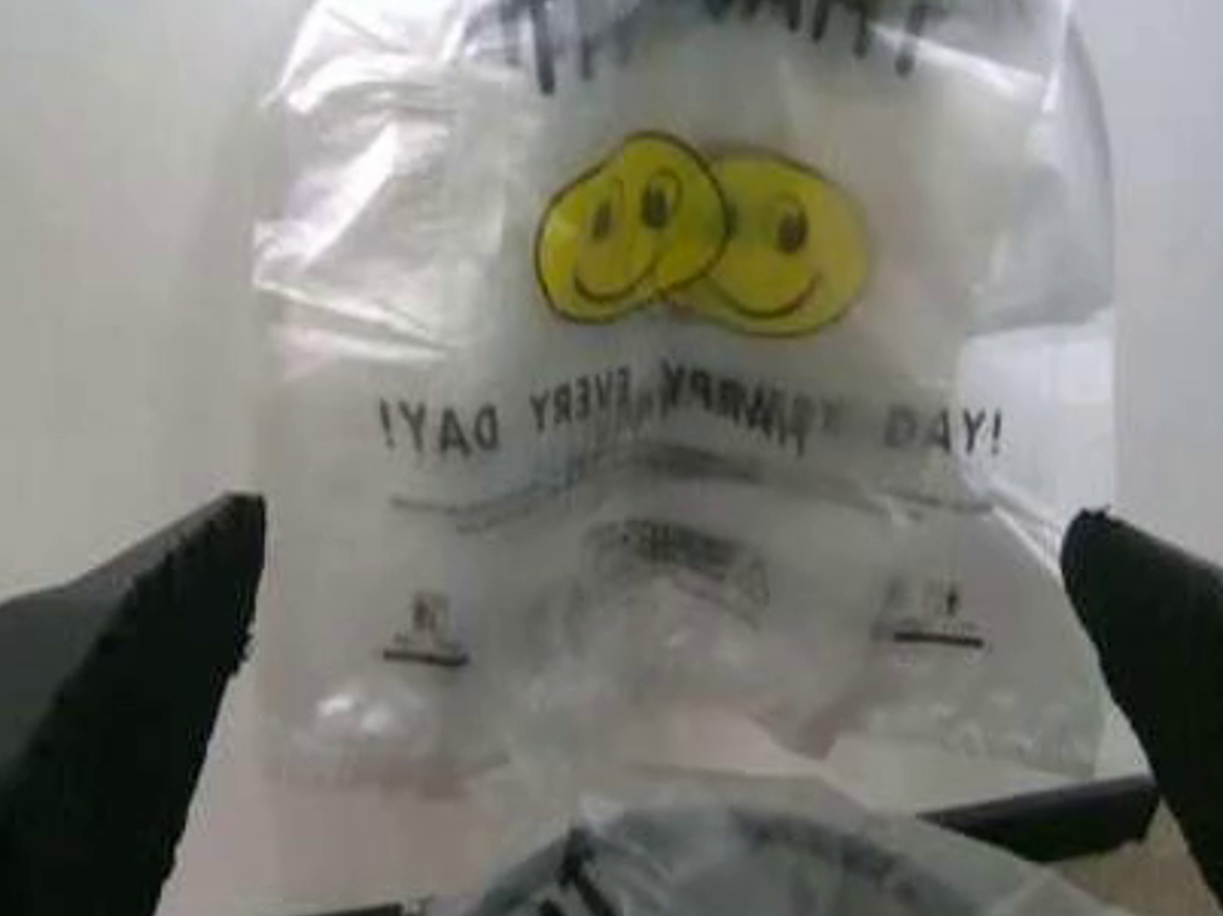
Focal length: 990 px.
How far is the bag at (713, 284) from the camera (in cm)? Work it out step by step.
Physical size ~ 34.9 cm
Opposite edges: (260, 288), (1108, 282)
Size in pixels = sqrt((1108 - 260)**2 + (288 - 282)**2) = 848 px
Distance = focal length * physical size / size in pixels = 990 * 34.9 / 848 = 40.7 cm
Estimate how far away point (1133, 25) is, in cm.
49.7
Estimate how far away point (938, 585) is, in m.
0.439
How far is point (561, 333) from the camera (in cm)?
40.7
